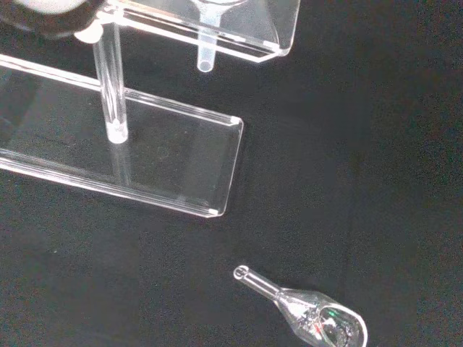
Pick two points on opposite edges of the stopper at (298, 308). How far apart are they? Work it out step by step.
Physical size ≈ 3.0 cm
Opposite edges: (289, 325), (310, 290)
Size in pixels = √((310 - 289)² + (325 - 290)²) = 41 px
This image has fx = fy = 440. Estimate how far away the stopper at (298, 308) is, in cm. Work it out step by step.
Depth = focal length × physical size / size in pixels = 440 × 3.0 / 41 = 32.2 cm
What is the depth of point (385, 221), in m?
0.387
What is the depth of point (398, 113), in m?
0.443
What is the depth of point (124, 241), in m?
0.338
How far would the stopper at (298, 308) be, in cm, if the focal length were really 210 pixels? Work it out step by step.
Depth = focal length × physical size / size in pixels = 210 × 3.0 / 41 = 15.4 cm
